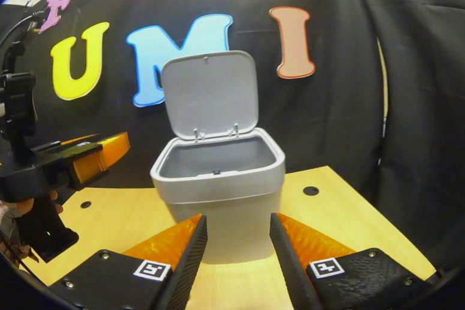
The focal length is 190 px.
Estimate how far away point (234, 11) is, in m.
0.482
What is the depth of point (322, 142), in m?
0.664
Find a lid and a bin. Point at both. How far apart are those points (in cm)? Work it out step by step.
Lid: pixel (209, 79), depth ~ 35.5 cm
Bin: pixel (218, 128), depth ~ 39.9 cm
Difference across the image ~ 10.8 cm
Depth difference = 39.9 - 35.5 = 4.4 cm
Total distance = sqrt(difference across the image**2 + depth difference**2) = sqrt(10.8**2 + 4.4**2) = 11.7 cm
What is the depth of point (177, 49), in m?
0.491
